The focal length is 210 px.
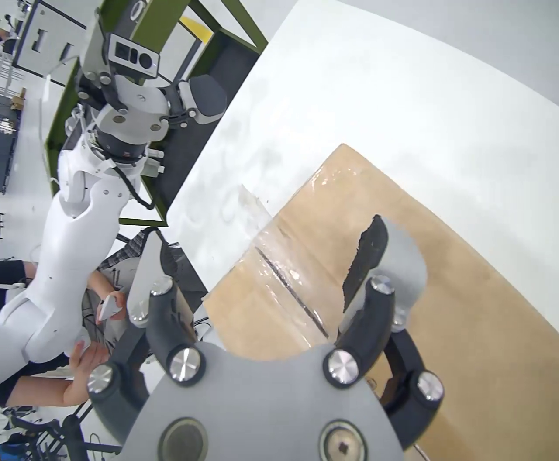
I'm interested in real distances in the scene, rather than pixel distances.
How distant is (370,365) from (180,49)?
6.492 ft

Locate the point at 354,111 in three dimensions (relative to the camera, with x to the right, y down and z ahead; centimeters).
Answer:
(13.4, -17.4, 32.3)

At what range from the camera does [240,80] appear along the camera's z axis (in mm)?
678

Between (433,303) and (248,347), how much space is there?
0.171 meters

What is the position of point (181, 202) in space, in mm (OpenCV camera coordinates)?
(-223, -44, 516)

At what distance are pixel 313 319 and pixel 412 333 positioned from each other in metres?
0.074

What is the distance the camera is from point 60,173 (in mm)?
261

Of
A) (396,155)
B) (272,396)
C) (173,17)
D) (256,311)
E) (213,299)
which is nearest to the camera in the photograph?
(272,396)

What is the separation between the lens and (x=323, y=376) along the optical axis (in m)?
0.054

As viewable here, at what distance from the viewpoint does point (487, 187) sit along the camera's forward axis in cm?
23.3

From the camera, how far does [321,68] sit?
1.159 feet

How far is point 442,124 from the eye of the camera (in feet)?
0.857

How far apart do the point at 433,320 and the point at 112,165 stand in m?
0.347

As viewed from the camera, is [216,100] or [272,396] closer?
[272,396]

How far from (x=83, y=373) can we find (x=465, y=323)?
2.033ft

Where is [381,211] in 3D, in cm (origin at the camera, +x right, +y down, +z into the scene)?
(8.4, -0.6, 15.5)

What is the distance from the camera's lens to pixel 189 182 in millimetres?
506

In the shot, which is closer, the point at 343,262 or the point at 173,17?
the point at 343,262

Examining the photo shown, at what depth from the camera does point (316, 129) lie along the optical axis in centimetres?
35.4

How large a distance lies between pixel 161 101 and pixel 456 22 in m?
1.210

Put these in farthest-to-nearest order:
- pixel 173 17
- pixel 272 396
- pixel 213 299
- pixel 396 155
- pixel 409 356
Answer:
pixel 173 17 > pixel 396 155 > pixel 213 299 > pixel 409 356 > pixel 272 396

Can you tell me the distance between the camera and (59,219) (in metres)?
0.275

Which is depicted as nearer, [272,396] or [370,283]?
[272,396]
